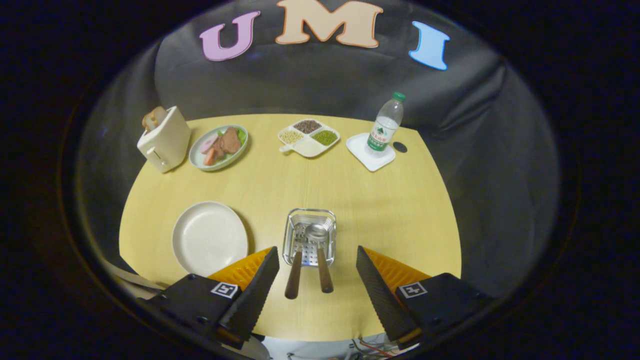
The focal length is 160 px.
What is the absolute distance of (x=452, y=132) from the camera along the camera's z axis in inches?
20.35

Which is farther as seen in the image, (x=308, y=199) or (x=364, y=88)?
(x=364, y=88)

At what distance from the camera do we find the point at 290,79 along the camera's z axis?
0.487 meters

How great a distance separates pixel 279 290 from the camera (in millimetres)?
265

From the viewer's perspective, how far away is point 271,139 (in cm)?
50.3

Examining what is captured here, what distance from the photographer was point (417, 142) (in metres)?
0.554

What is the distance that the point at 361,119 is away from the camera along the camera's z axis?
2.105 ft

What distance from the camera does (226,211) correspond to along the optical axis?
328mm

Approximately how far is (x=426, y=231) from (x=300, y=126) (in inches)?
21.55

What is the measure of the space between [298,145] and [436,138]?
638mm

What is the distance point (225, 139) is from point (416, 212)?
2.056ft

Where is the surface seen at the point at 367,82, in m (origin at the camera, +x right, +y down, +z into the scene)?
(0.168, -0.450, 0.476)

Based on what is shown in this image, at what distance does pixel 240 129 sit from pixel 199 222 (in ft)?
1.240

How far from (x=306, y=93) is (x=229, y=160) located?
41.5cm

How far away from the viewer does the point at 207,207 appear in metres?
0.327

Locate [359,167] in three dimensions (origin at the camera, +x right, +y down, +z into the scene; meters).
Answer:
(0.104, -0.062, 0.459)

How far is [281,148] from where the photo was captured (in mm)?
451

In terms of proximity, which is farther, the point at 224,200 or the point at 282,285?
the point at 224,200

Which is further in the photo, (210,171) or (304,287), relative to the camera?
(210,171)

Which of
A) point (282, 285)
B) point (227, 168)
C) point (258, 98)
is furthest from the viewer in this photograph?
point (258, 98)

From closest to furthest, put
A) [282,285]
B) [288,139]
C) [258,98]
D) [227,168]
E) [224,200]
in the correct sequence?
[282,285]
[224,200]
[227,168]
[288,139]
[258,98]

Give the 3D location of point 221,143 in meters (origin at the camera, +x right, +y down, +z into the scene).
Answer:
(-0.325, -0.156, 0.433)

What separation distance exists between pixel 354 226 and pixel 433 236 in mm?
233
